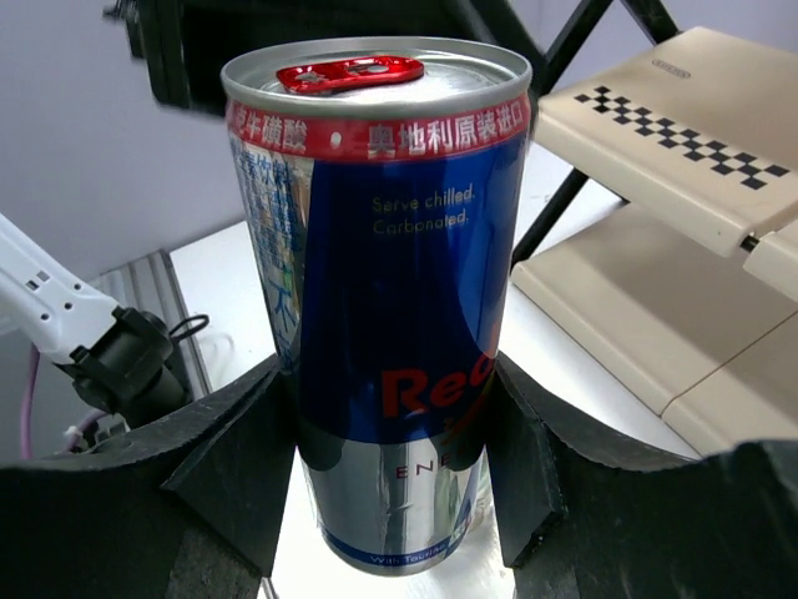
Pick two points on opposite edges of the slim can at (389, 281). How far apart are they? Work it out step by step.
Actual size ≈ 13.3 cm
Endpoints: (374, 38), (408, 573)
Size in the image = √((408 - 374)² + (573 - 38)²) = 536 px
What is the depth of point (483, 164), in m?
0.077
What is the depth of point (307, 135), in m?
0.071
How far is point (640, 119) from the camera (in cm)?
42.1
